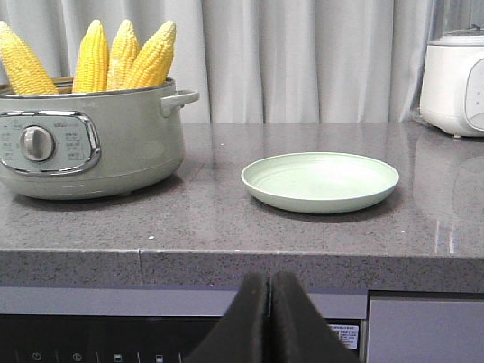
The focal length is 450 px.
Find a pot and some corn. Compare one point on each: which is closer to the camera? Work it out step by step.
Pot: at (68, 145), depth ≈ 50.4 cm
Corn: at (28, 75), depth ≈ 60.0 cm
Comparison: 50.4 < 60.0
Answer: pot
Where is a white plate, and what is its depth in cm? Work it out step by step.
Location: (314, 183)
Edges: (244, 182), (397, 182)
Apparent size = 397 − 244 = 153 px
Real size ≈ 18.6 cm
Depth = focal length × real size / apparent size = 450 × 18.6 / 153 = 54.7 cm
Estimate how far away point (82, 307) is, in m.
0.480
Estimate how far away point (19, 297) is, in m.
0.479
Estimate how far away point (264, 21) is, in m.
0.958
